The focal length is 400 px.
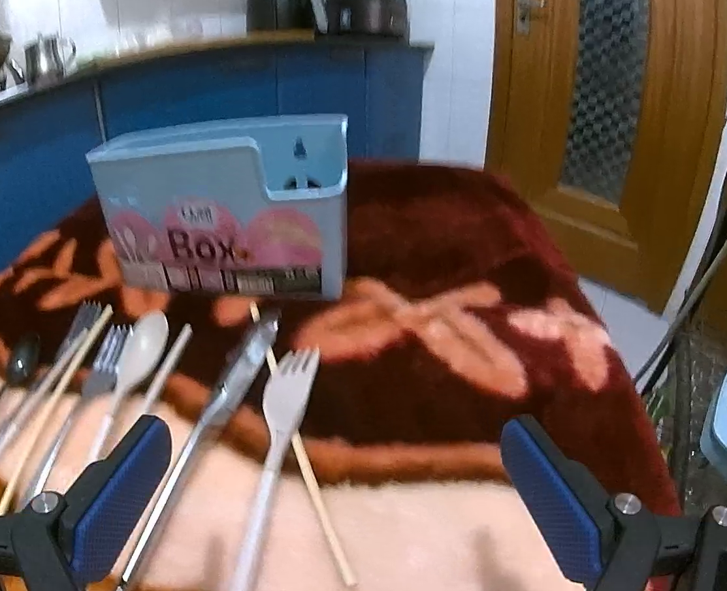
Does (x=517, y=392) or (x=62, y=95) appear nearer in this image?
(x=517, y=392)

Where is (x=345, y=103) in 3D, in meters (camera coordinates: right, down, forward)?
(-0.049, -0.599, 1.151)

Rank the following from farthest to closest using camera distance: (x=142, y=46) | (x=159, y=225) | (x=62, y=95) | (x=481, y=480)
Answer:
1. (x=142, y=46)
2. (x=62, y=95)
3. (x=159, y=225)
4. (x=481, y=480)

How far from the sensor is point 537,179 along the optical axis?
1376 millimetres

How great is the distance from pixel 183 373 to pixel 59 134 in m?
0.663

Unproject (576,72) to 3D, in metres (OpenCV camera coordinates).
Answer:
(0.748, -0.767, 1.085)

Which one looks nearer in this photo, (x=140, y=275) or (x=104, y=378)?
(x=104, y=378)

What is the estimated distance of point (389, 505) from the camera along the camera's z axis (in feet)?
0.506

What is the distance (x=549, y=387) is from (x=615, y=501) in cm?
15.5

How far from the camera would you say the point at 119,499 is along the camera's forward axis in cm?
6.8

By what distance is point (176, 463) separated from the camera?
0.529ft

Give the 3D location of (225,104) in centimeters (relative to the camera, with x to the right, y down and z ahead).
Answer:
(-31.6, -45.3, 82.6)

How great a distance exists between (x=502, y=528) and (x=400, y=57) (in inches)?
58.22

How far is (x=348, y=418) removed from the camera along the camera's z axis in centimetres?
19.3

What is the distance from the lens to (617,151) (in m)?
1.136

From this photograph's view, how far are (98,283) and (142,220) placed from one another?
0.284 ft

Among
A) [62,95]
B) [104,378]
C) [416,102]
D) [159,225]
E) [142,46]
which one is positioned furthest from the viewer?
[416,102]

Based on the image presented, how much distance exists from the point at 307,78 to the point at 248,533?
1.106 meters

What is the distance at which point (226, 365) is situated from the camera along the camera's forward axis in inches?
8.57

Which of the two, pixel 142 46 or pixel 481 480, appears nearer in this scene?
pixel 481 480

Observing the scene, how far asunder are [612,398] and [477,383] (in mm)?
87

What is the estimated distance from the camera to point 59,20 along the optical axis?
2.295 feet

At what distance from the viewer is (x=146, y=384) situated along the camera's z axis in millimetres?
202
